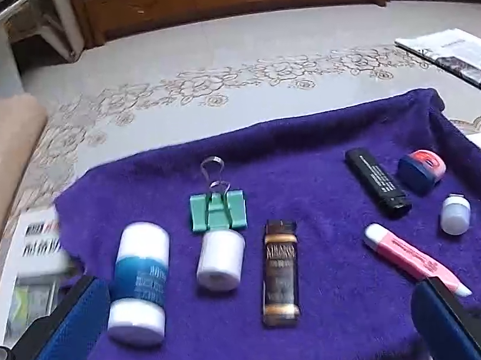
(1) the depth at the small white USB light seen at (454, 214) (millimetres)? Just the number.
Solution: 238
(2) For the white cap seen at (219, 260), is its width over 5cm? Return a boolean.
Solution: False
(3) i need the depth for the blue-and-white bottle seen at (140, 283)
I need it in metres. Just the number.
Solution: 0.204
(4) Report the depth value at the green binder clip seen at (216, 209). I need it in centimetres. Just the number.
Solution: 26.9
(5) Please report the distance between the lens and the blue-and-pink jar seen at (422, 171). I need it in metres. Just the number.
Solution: 0.274
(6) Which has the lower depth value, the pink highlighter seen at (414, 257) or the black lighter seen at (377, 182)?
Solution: pink highlighter
